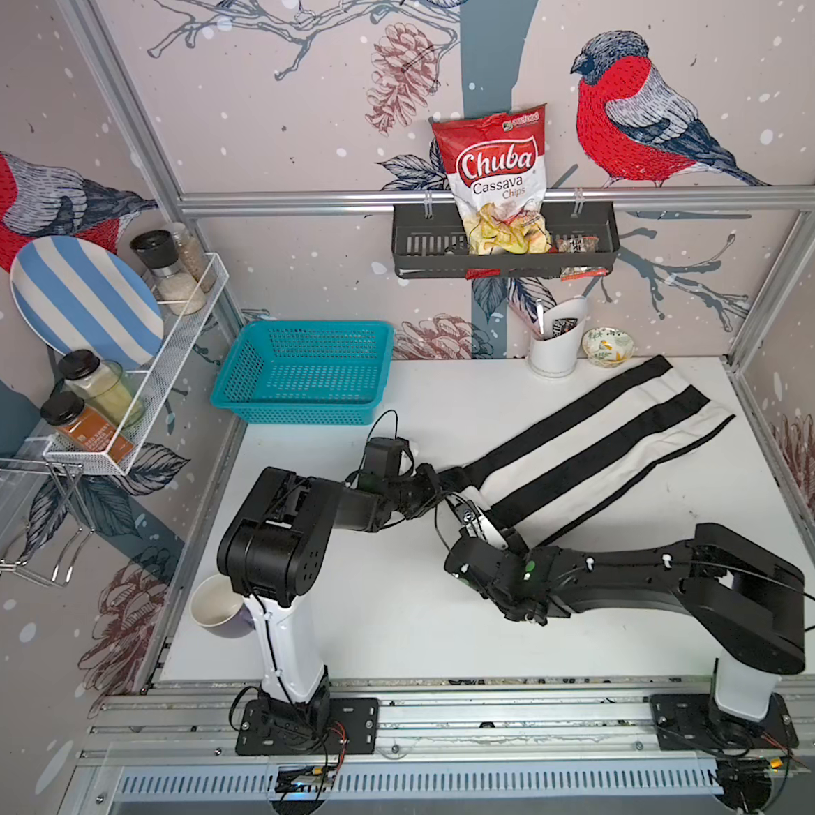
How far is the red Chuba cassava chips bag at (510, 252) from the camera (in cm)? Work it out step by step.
Actual size ≈ 14.8 cm
Endpoints: (469, 254), (552, 249)
Apparent size = √((552 − 469)² + (254 − 249)²) = 83 px
Focal length ≈ 510 px
Depth = focal length × actual size ÷ apparent size = 510 × 14.8 ÷ 83 = 90.9 cm
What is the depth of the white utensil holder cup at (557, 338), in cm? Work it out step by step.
Actual size ≈ 18.4 cm
Endpoints: (549, 378), (565, 299)
Apparent size = √((565 − 549)² + (378 − 299)²) = 81 px
Depth = focal length × actual size ÷ apparent size = 510 × 18.4 ÷ 81 = 115.9 cm
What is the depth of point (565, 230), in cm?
96.2
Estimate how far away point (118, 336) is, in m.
0.76
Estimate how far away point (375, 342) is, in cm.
120.4
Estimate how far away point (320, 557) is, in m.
0.56
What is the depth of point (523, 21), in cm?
77.2
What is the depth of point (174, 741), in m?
0.75
